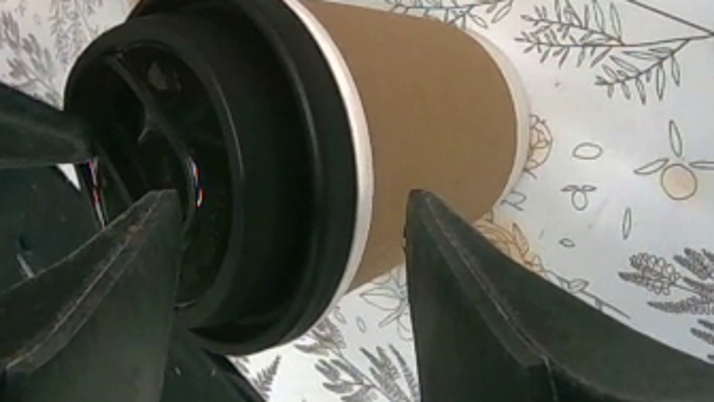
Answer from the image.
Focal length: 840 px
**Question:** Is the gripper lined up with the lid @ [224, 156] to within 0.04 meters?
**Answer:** yes

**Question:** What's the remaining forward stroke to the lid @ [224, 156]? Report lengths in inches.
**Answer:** ~0.8 inches

